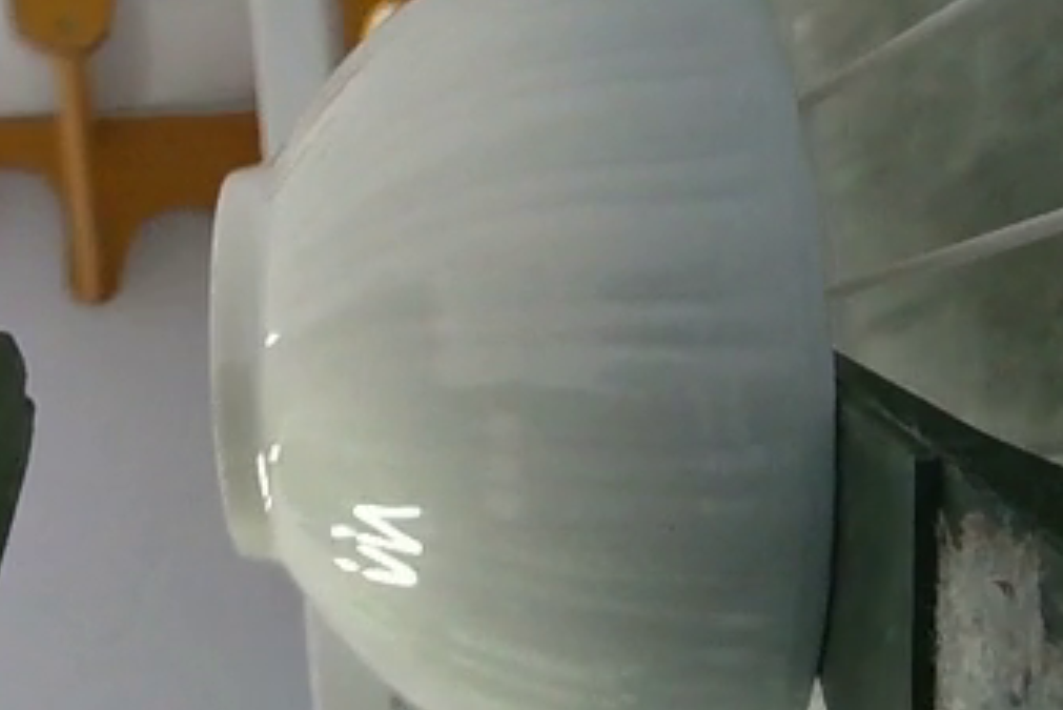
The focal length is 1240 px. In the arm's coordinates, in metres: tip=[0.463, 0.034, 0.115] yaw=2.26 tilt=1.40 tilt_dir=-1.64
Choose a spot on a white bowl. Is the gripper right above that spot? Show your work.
White bowl: pixel (522, 351)
Spot straight below the gripper: (417, 348)
Offset right in the picture ~ 0.026 m
Offset up in the picture ~ 0.005 m
Picture right, in the arm's axes = (cos(yaw), sin(yaw)) = (cos(2.26), sin(2.26)) = (-0.636, 0.772)
Picture up, in the arm's axes = (-sin(yaw), cos(yaw)) = (-0.772, -0.636)
Move = offset right * picture right + offset up * picture up = 0.026 * (-0.636, 0.772) + 0.005 * (-0.772, -0.636) = (-0.020, 0.017) m
Target = tip + move = (0.463, 0.034) + (-0.020, 0.017) = (0.443, 0.051) m
Length of the move = sqrt((-0.020)**2 + 0.017**2) = 0.026 m
Lined up (within 0.02 m)? 0.026 >= 0.02, so no
